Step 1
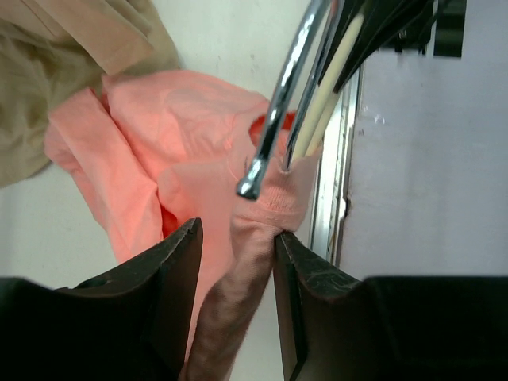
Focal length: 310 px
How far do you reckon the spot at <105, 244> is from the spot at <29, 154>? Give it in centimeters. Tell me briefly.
Around 17.2 centimetres.

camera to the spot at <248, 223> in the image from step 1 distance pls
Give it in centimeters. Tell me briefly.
13.7 centimetres or so.

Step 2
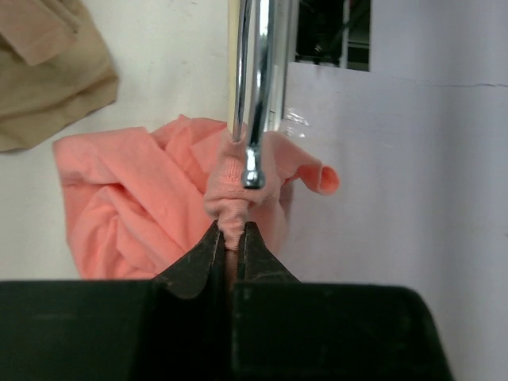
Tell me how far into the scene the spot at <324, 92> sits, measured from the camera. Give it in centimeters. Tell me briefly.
It's 46.1 centimetres away.

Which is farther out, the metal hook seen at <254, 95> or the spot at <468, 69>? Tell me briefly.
The spot at <468, 69> is the farther one.

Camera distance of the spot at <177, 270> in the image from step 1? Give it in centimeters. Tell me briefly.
Close to 9.6 centimetres.

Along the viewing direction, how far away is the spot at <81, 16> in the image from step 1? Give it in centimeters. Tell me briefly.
Somewhere near 26.1 centimetres.

